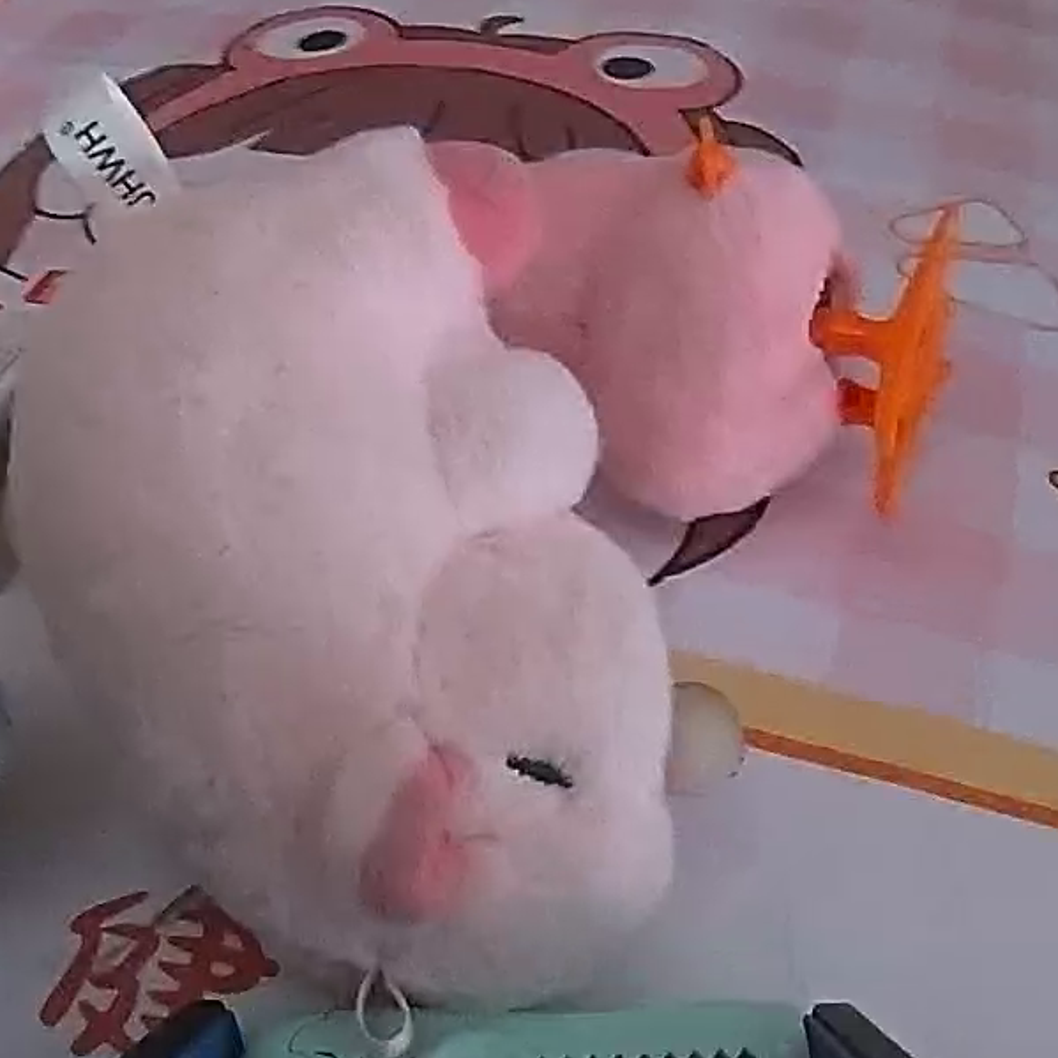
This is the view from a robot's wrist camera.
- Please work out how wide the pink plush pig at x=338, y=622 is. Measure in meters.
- 0.061 m
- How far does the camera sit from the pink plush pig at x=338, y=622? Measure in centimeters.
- 13.3 cm
